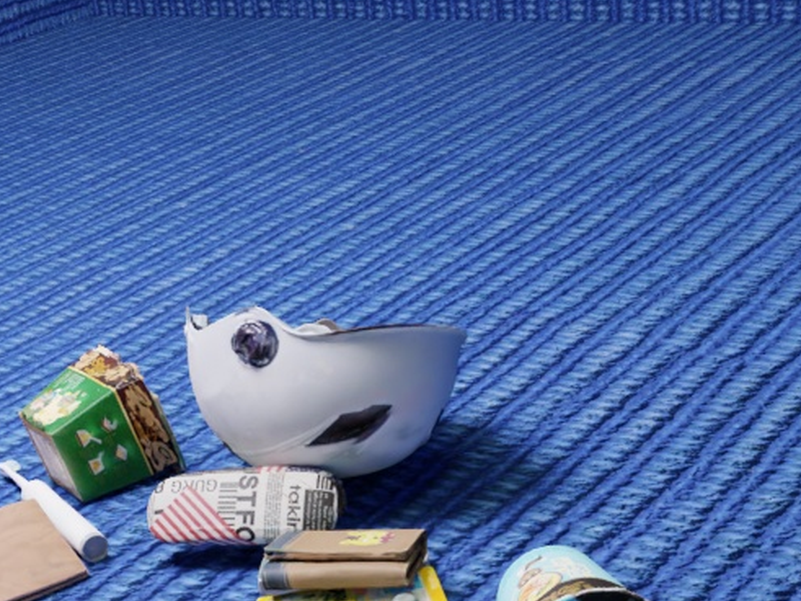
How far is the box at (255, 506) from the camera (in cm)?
127.1
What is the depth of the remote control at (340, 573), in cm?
120.0
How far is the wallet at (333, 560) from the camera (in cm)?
114.9
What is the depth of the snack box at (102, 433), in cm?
140.7
